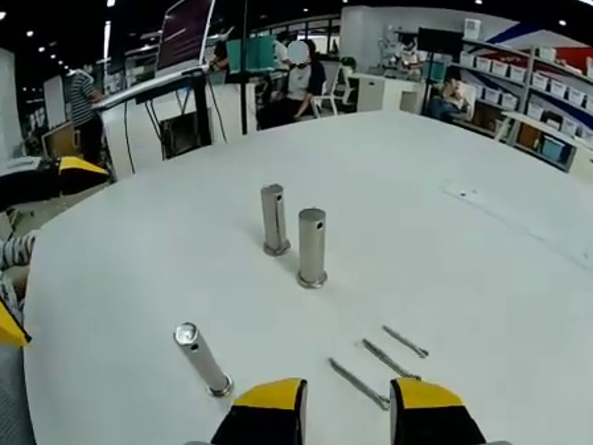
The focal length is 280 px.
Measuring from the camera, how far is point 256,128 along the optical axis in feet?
7.221

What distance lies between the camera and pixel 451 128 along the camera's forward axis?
802mm

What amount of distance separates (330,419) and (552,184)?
28.95 inches

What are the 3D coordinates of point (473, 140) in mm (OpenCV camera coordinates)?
(518, -266, 698)

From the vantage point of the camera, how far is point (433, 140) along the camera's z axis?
633 millimetres

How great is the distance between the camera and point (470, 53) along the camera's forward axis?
373.0 centimetres

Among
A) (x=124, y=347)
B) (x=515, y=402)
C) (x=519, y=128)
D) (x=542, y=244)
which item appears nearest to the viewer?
(x=515, y=402)

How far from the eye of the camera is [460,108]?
3.304 metres

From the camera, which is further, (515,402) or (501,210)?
(501,210)

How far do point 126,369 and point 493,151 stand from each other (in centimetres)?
88.1

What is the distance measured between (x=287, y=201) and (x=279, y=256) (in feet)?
0.350

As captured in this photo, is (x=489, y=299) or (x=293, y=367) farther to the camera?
(x=489, y=299)

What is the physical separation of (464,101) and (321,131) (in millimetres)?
3882

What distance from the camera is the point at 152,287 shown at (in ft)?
0.759

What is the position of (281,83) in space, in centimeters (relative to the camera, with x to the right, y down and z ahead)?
(-15.6, -121.1, 223.4)

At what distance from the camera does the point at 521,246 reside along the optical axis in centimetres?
26.6

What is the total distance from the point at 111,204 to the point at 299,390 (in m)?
0.435

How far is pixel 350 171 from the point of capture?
0.433 meters

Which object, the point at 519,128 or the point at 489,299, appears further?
the point at 519,128

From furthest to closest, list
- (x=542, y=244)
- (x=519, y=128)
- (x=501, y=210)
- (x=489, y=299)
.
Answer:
(x=519, y=128), (x=501, y=210), (x=542, y=244), (x=489, y=299)

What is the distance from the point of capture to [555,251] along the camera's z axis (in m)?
0.255

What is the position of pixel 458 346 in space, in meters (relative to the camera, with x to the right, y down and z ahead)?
(0.119, 0.090, 0.167)

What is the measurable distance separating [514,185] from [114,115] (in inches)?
85.24
